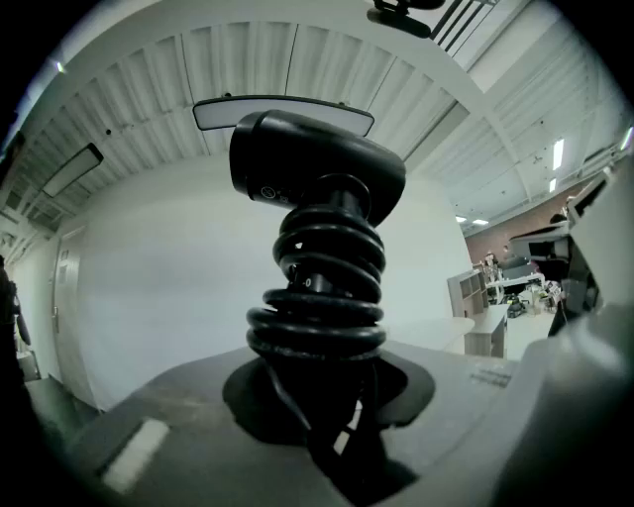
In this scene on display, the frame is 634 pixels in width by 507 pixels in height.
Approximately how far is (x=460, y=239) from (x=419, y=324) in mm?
1589

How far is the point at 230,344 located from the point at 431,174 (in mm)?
3049

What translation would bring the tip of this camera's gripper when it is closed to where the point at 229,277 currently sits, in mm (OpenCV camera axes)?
(-609, 91, 775)

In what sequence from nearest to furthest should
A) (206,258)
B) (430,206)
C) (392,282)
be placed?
(206,258)
(392,282)
(430,206)

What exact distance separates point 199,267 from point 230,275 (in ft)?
0.763

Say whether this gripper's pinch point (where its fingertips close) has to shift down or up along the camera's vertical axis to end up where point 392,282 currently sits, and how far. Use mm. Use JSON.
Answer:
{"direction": "down", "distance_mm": 177}

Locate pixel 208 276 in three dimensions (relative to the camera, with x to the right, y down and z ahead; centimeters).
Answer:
(-74.4, 13.9, 84.7)

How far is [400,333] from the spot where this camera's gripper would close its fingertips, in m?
1.181

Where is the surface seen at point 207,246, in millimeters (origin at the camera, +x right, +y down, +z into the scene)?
(-792, -68, 896)

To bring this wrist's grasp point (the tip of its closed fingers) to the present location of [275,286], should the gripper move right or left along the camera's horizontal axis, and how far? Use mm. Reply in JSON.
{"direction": "left", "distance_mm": 306}

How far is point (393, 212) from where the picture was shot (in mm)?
1432

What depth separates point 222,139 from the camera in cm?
101.1

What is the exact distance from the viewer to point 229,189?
104.9 centimetres

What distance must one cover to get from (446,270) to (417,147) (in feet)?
4.832

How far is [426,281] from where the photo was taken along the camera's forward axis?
130.2 centimetres

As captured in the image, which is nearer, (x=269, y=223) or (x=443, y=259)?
(x=269, y=223)

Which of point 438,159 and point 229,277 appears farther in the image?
point 438,159

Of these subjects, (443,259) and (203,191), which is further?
(443,259)

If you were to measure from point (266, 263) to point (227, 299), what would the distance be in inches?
13.77

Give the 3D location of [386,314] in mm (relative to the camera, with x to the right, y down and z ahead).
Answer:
(526, 471, 1096)

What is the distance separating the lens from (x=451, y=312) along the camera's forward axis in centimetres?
130.1

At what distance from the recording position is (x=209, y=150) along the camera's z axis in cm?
106.4

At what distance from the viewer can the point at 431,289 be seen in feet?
4.244

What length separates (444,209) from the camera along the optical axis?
5.880ft

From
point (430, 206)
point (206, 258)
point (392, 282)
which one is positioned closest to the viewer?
point (206, 258)

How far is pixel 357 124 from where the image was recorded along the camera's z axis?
2.685 feet

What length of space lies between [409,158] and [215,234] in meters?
2.178
